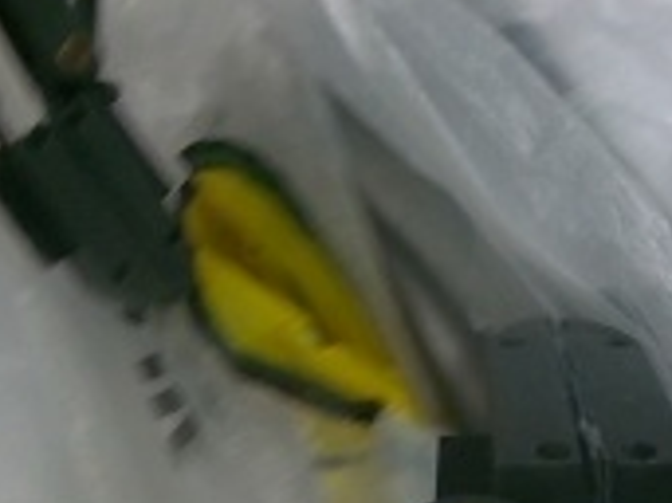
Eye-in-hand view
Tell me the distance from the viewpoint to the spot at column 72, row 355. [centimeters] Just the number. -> 20.7
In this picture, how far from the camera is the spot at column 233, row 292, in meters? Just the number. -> 0.176
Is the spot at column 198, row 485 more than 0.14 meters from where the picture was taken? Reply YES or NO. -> YES.
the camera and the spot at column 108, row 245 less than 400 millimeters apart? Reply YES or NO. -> YES.
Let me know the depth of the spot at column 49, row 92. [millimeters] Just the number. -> 171
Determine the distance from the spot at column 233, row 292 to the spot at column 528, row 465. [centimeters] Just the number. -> 10.8
